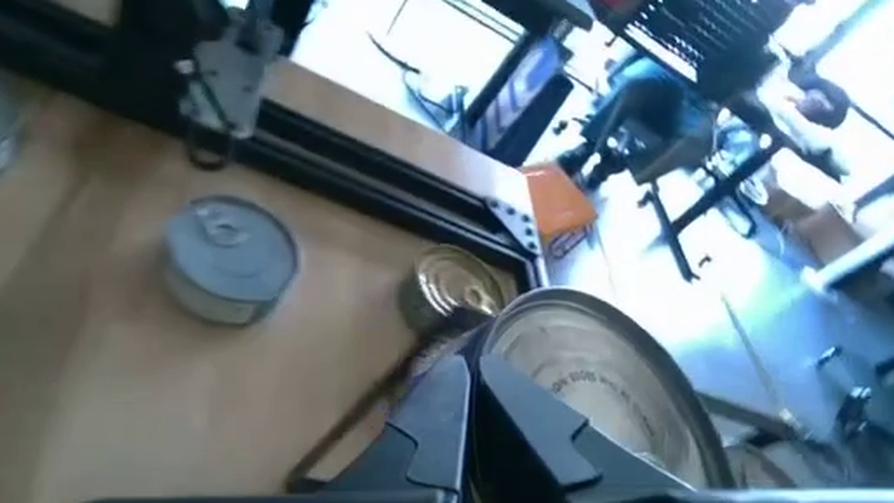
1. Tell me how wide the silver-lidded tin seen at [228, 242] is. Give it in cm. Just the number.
8.2
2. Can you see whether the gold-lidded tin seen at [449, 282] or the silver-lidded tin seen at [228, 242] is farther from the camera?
gold-lidded tin
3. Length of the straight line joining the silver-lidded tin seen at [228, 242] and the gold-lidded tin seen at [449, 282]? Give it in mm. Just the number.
183
